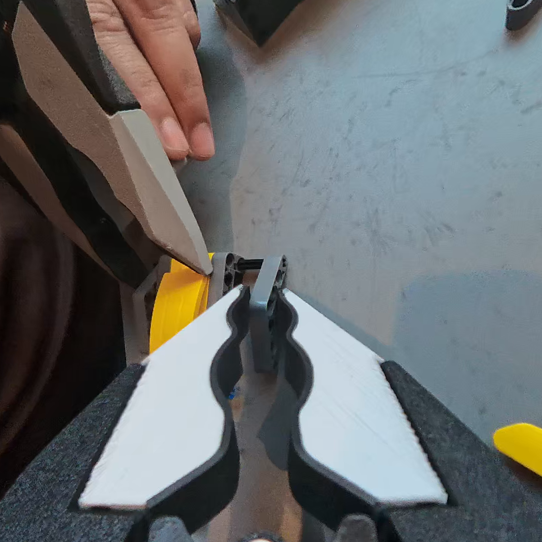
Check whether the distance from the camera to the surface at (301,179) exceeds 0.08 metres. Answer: Yep
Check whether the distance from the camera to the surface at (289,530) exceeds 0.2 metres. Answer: Nope
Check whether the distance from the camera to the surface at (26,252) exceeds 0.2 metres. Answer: Yep
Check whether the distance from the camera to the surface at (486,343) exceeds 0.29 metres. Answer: Nope
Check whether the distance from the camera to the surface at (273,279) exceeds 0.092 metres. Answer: Yep
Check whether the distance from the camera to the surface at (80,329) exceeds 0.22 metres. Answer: Yep
